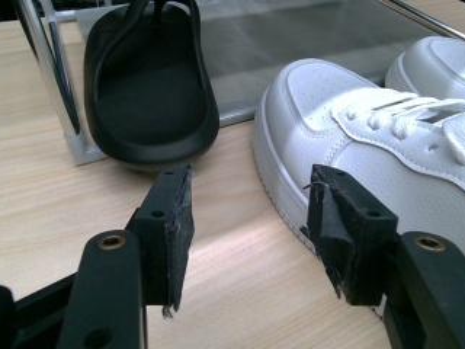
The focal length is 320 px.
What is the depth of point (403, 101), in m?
0.177
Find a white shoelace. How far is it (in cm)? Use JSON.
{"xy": [387, 105], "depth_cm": 17.6}
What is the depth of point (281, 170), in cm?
20.0
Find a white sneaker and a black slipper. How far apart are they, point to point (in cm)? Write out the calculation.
White sneaker: at (439, 157), depth ≈ 13.0 cm
Black slipper: at (148, 96), depth ≈ 23.4 cm
Gap in the image plane ≈ 15.4 cm
Depth gap = 23.4 - 13.0 = 10.4 cm
Straight-line distance = √(gap in the image plane² + depth gap²) = √(15.4² + 10.4²) = 18.6 cm
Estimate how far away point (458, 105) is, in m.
0.158
